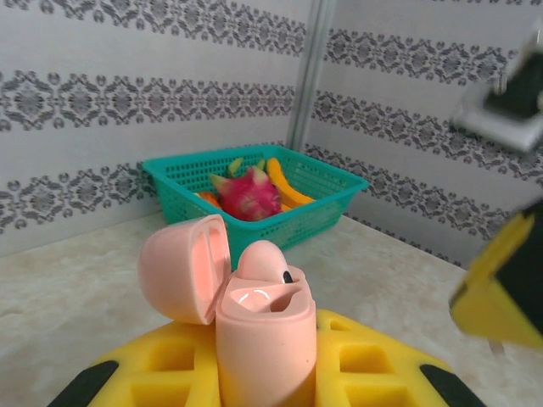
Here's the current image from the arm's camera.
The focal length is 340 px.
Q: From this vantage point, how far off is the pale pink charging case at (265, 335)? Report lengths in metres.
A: 0.058 m
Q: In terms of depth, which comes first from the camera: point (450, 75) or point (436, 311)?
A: point (436, 311)
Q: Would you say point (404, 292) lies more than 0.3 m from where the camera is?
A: yes
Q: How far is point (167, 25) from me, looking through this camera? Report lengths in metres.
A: 0.500 m
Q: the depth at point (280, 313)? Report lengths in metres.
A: 0.062 m
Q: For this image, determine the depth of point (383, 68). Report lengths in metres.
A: 0.697 m
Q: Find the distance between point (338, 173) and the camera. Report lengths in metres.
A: 0.679 m
